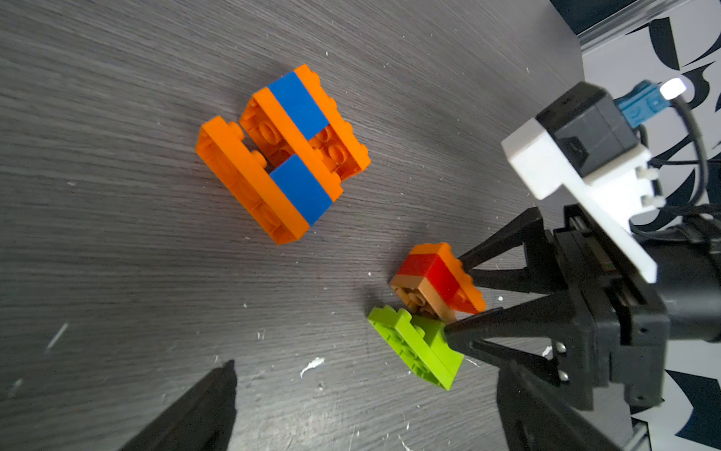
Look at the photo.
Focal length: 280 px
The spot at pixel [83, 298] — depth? Depth: 11.7 cm.
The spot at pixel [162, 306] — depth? Depth: 13.2 cm.
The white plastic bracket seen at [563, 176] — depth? Depth: 13.2 cm.
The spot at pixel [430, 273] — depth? Depth: 19.5 cm.
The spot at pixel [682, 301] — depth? Depth: 14.0 cm.
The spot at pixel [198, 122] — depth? Depth: 15.1 cm.
